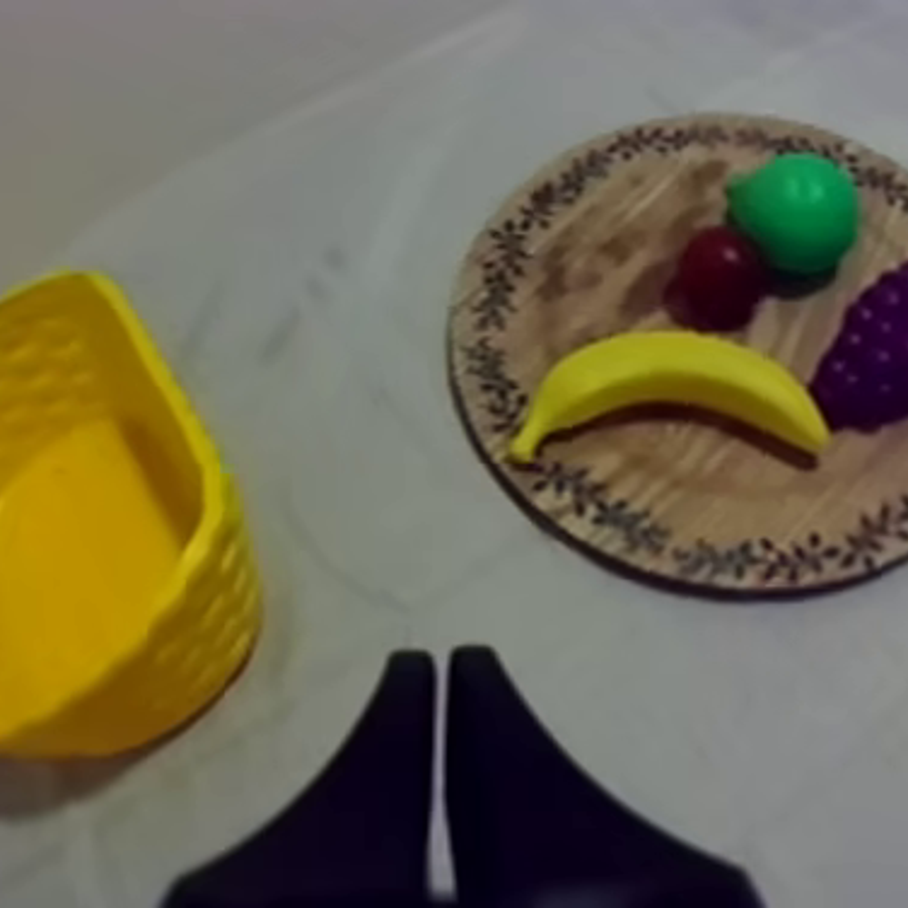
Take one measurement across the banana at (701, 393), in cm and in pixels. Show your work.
Physical size ≈ 13.3 cm
Opposite edges: (535, 399), (805, 390)
Apparent size = √((805 - 535)² + (399 - 390)²) = 270 px
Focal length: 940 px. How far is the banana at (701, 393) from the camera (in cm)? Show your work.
Distance = focal length × physical size / apparent size = 940 × 13.3 / 270 = 46.3 cm
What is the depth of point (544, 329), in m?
0.499
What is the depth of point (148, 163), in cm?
63.7
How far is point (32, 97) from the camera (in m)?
0.553
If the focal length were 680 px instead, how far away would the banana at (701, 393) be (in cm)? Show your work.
Distance = focal length × physical size / apparent size = 680 × 13.3 / 270 = 33.5 cm
